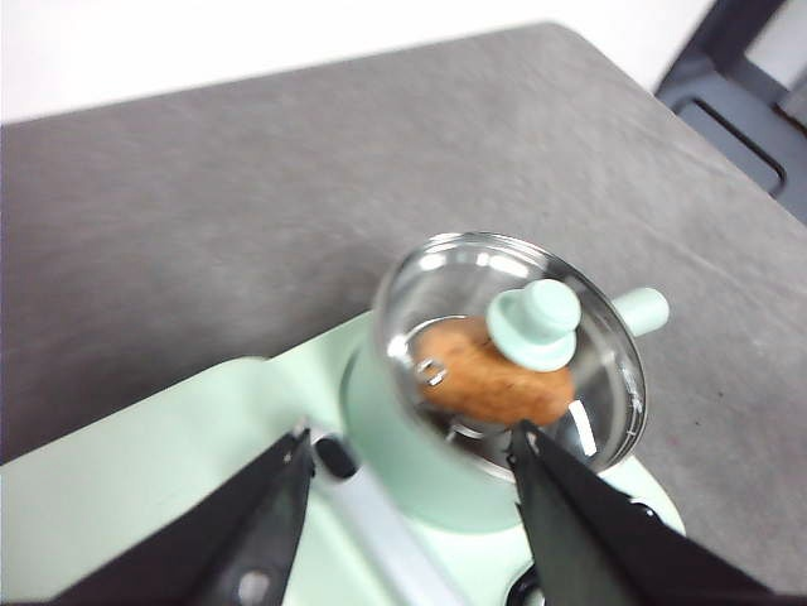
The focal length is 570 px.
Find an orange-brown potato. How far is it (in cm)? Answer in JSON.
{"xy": [486, 388], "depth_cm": 29.8}
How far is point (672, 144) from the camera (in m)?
0.787
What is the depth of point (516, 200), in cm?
61.9
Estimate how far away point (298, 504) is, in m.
0.108
